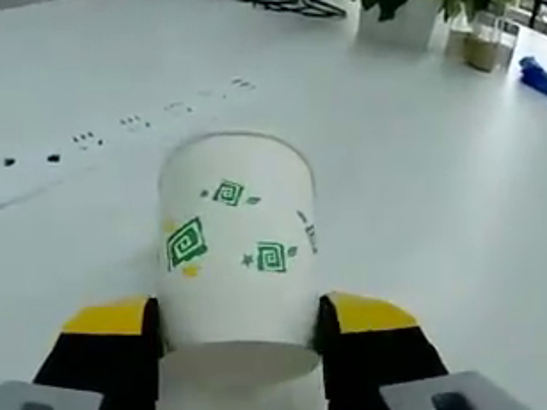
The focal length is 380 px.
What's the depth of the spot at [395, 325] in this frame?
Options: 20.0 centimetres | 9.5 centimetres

9.5 centimetres

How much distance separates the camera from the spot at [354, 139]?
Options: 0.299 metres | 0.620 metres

0.299 metres

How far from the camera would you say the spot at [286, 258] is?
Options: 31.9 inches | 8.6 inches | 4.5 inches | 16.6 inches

4.5 inches

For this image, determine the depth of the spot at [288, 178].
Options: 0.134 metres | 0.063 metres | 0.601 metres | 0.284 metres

0.134 metres

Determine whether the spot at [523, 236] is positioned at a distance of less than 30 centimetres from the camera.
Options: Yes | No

Yes

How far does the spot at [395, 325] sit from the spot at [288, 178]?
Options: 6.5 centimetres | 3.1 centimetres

6.5 centimetres

